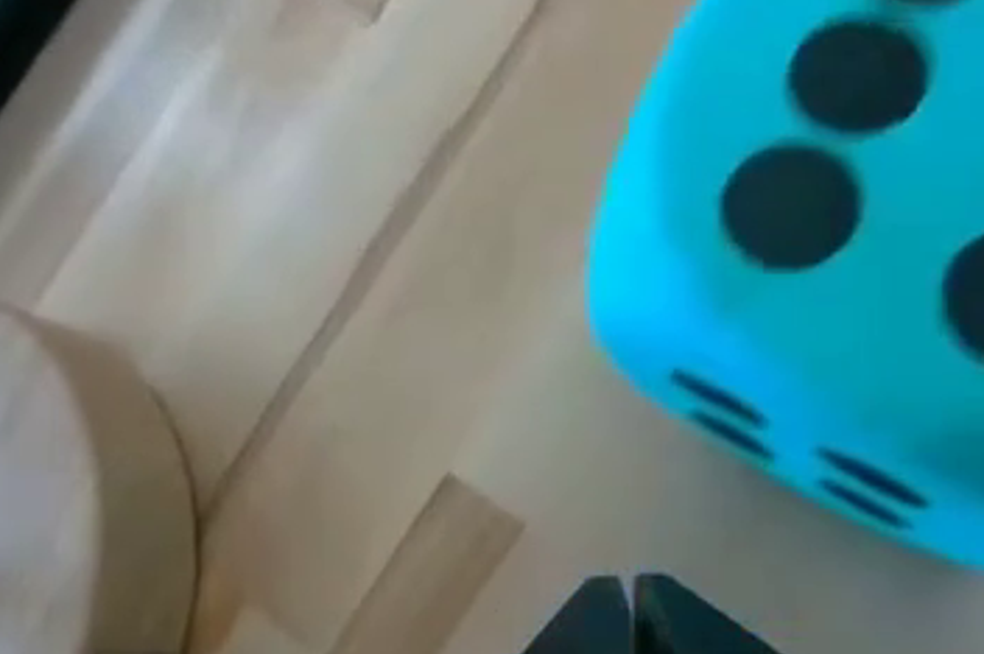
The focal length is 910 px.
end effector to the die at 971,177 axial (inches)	0.5
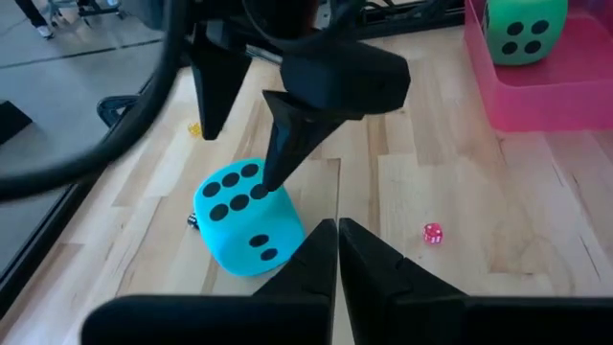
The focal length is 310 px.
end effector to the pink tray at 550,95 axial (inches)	8.3
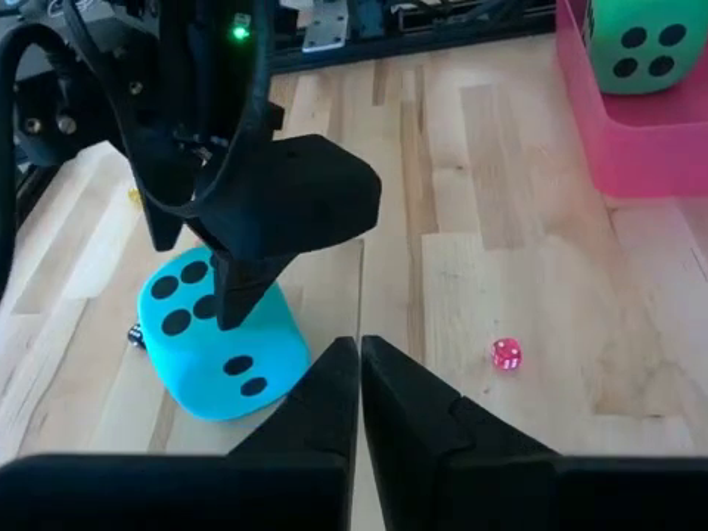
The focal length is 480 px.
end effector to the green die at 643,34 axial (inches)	12.5
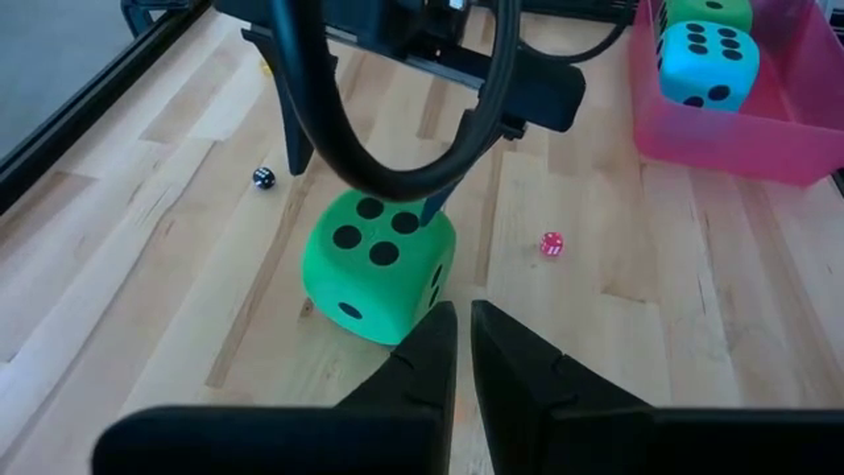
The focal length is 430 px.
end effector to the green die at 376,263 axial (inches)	5.1
